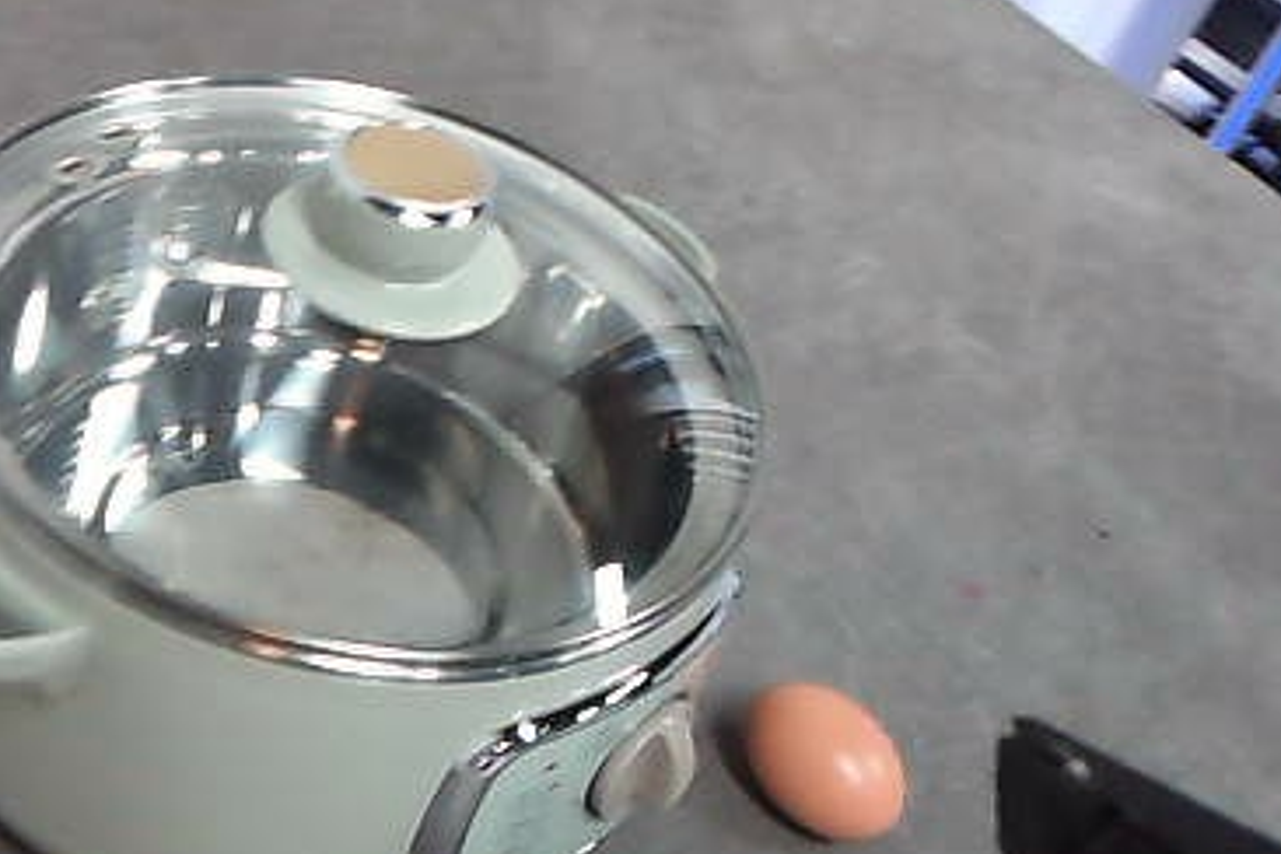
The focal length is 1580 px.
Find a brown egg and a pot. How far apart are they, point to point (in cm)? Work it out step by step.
Brown egg: at (827, 757), depth: about 51.4 cm
Pot: at (313, 495), depth: about 56.4 cm
Gap across the image: about 19.1 cm
Depth gap = 56.4 - 51.4 = 5.0 cm
Straight-line distance = sqrt(gap across the image^2 + depth gap^2) = sqrt(19.1^2 + 5.0^2) = 19.7 cm
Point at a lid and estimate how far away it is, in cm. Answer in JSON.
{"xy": [337, 372], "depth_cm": 54.0}
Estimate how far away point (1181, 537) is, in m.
0.70
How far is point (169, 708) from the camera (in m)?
0.37
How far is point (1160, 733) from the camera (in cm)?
60.9
